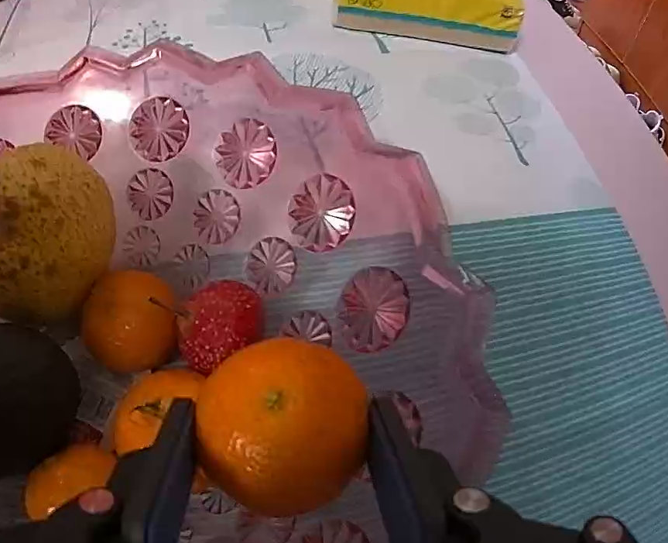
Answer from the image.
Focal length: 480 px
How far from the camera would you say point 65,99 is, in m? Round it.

0.18

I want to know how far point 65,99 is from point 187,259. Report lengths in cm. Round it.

10

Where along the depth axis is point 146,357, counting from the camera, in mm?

159

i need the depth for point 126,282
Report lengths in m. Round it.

0.16

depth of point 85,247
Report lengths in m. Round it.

0.15

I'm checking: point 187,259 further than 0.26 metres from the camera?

no

